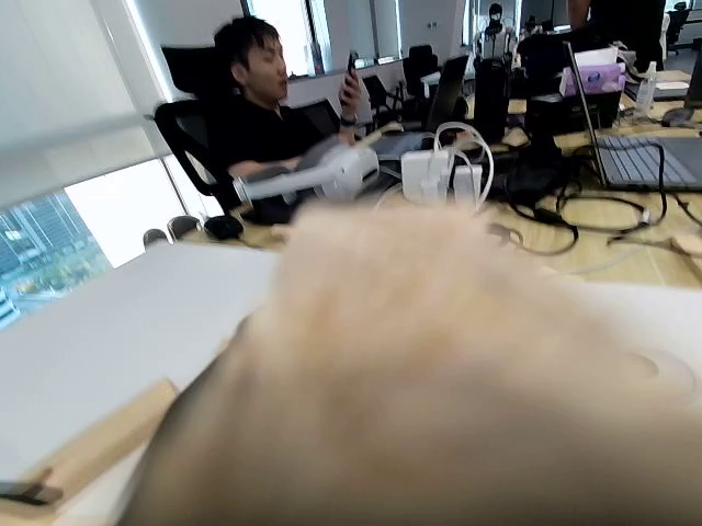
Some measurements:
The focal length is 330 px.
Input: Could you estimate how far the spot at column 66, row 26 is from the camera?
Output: Somewhere near 120 centimeters.
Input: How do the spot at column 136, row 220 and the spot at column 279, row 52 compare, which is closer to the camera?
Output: Pretty sure it's the spot at column 279, row 52.
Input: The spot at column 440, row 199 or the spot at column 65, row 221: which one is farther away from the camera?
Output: The spot at column 65, row 221 is more distant.
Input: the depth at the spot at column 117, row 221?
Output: Close to 158 centimeters.
